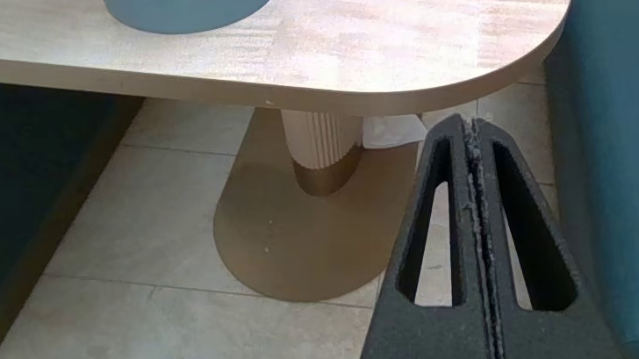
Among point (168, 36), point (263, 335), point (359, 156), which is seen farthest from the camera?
point (359, 156)

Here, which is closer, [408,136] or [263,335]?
[263,335]

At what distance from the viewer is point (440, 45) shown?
35.8 cm

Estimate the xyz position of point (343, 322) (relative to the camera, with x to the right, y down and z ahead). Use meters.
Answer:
(0.048, 0.267, 1.069)

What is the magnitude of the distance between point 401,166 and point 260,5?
0.91m

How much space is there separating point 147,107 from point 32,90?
0.42m

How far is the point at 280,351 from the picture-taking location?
41.15 inches

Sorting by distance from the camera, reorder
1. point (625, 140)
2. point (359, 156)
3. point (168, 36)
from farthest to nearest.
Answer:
point (359, 156)
point (625, 140)
point (168, 36)

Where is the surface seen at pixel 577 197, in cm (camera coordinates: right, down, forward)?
(37.5, 2.7, 77.9)

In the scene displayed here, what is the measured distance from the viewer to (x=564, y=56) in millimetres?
903

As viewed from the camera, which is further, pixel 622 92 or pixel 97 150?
pixel 97 150

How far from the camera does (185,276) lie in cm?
115.3

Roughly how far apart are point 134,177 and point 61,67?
97.5cm

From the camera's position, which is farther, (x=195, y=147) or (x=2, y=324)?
(x=195, y=147)

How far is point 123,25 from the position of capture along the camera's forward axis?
15.52 inches

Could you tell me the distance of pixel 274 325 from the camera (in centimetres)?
107.6

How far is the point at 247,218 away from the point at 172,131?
0.32 metres

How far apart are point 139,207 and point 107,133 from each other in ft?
0.60

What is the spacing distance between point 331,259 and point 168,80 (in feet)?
2.71

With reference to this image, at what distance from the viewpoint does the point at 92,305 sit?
3.721 feet

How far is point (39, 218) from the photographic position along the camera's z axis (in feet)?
3.68

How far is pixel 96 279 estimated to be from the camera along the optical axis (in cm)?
116.5

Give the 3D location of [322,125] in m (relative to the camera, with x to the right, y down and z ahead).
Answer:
(0.009, -0.102, 1.088)
